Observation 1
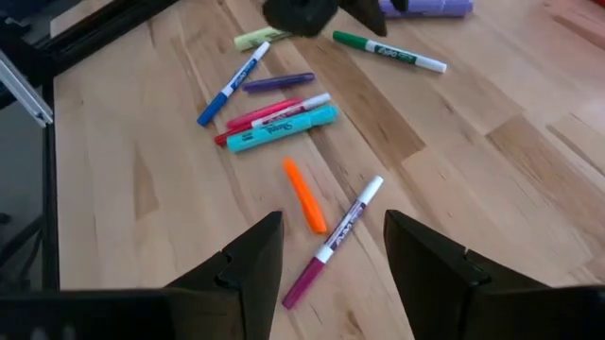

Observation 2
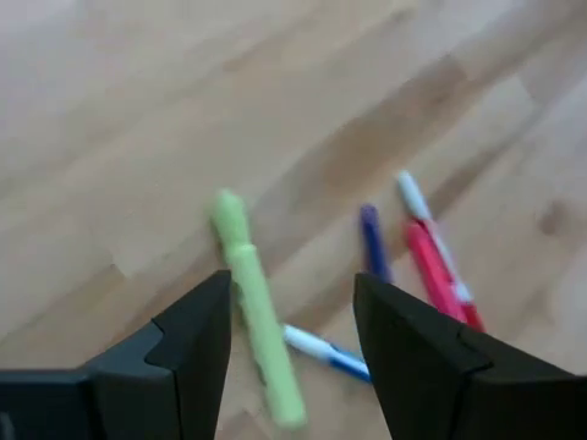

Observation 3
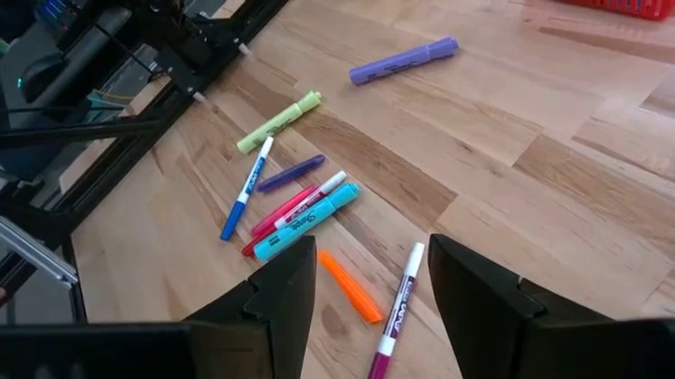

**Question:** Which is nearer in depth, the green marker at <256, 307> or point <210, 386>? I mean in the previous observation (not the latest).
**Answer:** Point <210, 386>.

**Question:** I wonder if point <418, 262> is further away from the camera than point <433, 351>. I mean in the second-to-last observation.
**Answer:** Yes.

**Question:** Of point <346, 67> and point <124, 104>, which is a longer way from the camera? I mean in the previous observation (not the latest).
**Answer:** Point <346, 67>.

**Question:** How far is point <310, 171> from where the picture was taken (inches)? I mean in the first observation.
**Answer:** Approx. 12.0 inches.

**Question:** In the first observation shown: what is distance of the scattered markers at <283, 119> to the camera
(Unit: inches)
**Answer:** Approx. 12.8 inches.

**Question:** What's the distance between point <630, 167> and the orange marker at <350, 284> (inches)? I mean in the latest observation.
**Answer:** Approx. 9.0 inches.

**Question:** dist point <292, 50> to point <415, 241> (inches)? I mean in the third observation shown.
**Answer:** Approx. 14.0 inches.

